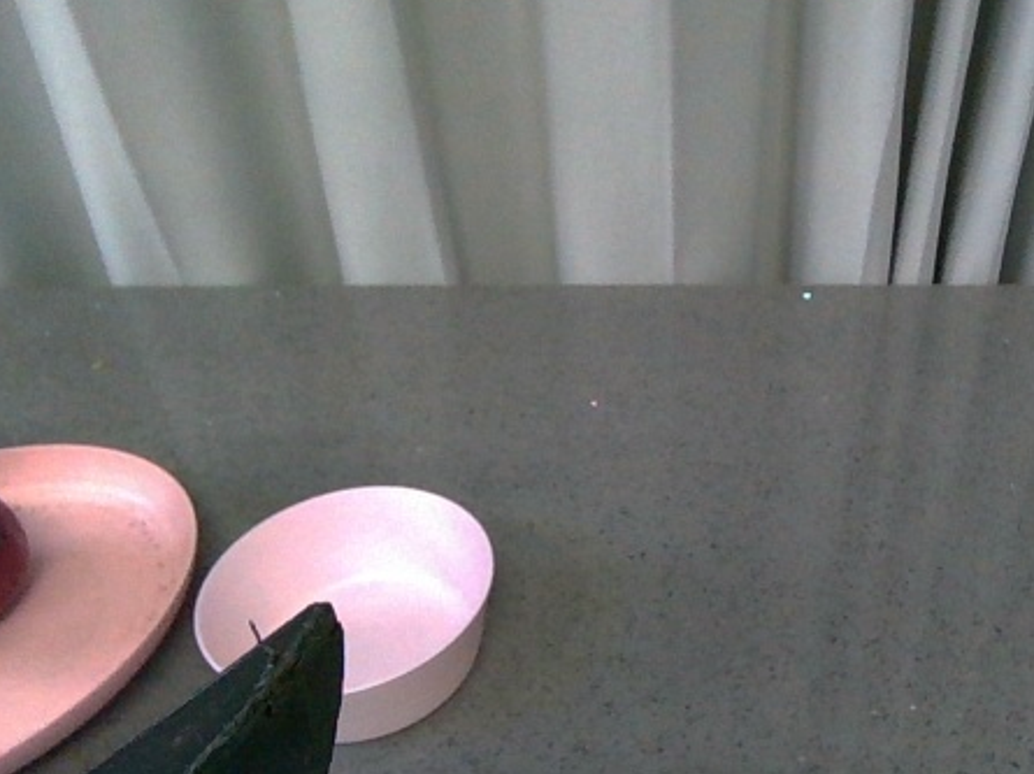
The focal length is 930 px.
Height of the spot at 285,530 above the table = 4 centimeters.
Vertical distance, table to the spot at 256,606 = 2 centimeters.
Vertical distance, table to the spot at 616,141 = 12 centimeters.
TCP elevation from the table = 23 centimeters.
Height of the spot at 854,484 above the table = 0 centimeters.
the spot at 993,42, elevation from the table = 18 centimeters.
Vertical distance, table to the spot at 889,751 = 0 centimeters.
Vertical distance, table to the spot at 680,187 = 8 centimeters.
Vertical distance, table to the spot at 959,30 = 19 centimeters.
